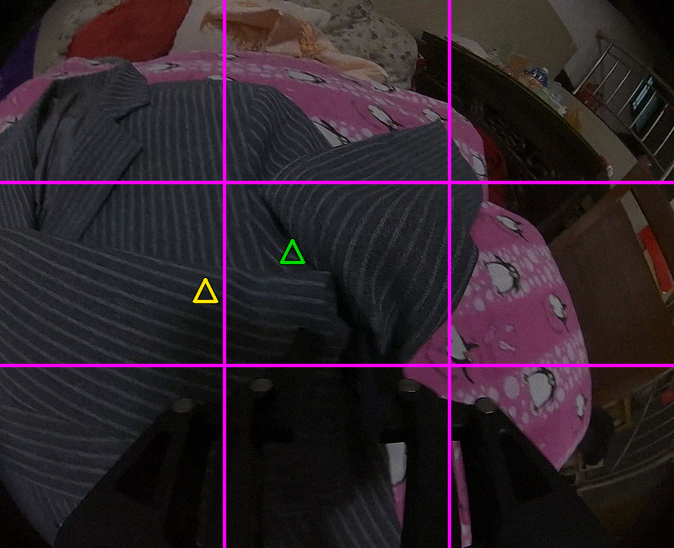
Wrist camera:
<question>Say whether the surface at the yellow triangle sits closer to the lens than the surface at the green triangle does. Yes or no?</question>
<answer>yes</answer>
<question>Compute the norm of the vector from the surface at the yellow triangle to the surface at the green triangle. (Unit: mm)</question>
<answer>~54 millimeters</answer>
